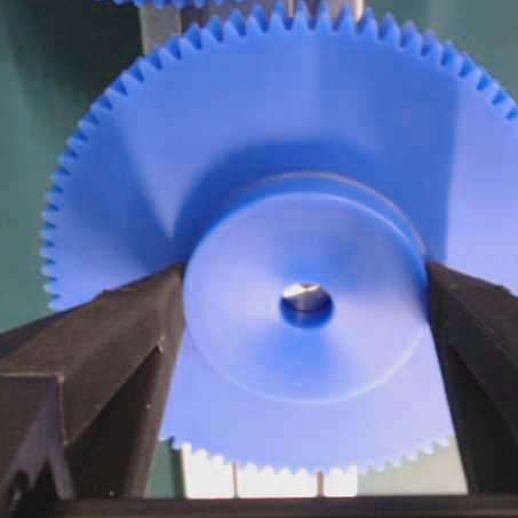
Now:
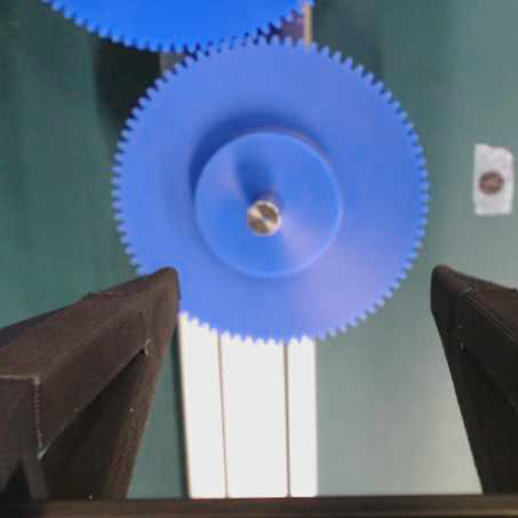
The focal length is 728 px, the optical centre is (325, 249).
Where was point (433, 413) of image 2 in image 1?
hidden
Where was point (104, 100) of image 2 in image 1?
[58, 68]
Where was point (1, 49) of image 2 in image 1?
out of view
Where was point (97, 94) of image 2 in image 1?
[47, 60]
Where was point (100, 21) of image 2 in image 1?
out of view
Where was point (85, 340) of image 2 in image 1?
on the gripper
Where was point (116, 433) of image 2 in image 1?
on the gripper
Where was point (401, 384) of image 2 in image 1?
hidden
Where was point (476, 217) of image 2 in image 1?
out of view
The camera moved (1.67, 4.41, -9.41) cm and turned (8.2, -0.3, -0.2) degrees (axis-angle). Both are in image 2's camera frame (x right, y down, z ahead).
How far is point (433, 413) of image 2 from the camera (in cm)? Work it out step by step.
Match in image 1: hidden, so can't triangulate
Depth by eye ≈ 37.3 cm
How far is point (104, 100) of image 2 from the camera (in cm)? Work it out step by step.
Match in image 1: (58, 68)
Lens distortion: small
Without the rotation = (58, 68) rotated by (-8.2, 0.3, 0.2) degrees = (69, 175)
Shift in y = 175 - 100 = 75 px
Pixels from centre = 175 - 249 = -74 px
Depth = (focal length · move down - pixels from centre · move ahead) / shift = (728 · 4.41 - (-74) · (-9.41)) / 75 = (3210.48 - 696.34) / 75 = 2514.14 / 75 = 33.5 cm
